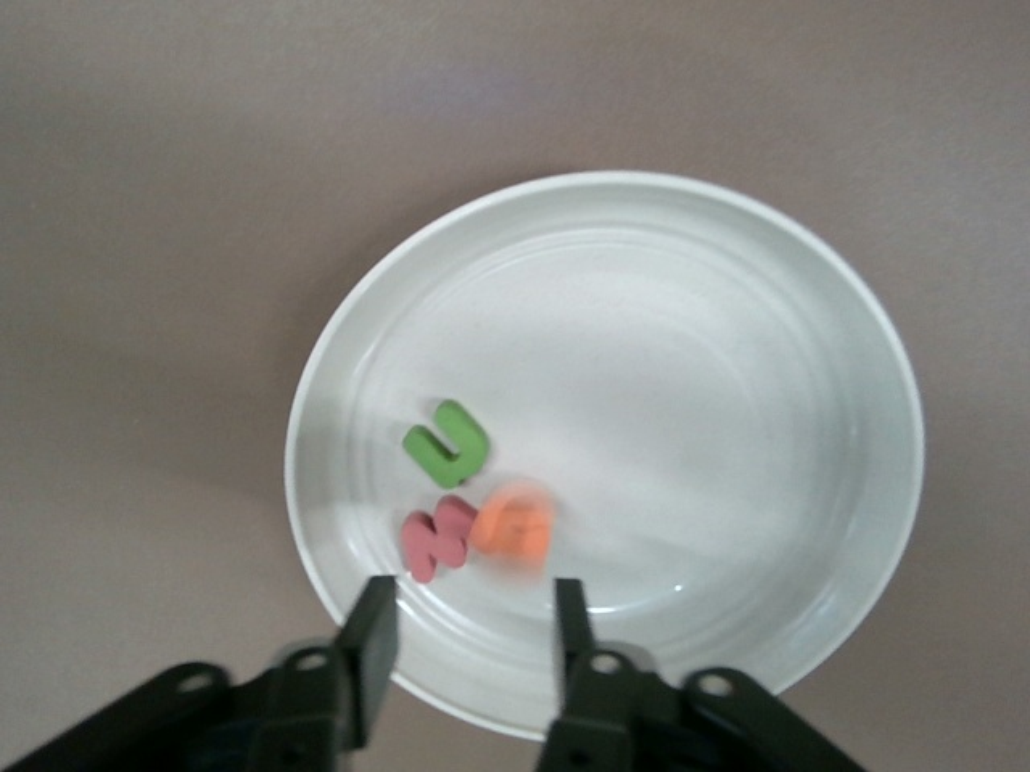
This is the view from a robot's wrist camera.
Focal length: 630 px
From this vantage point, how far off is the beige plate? 207 millimeters
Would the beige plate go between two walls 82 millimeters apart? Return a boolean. False
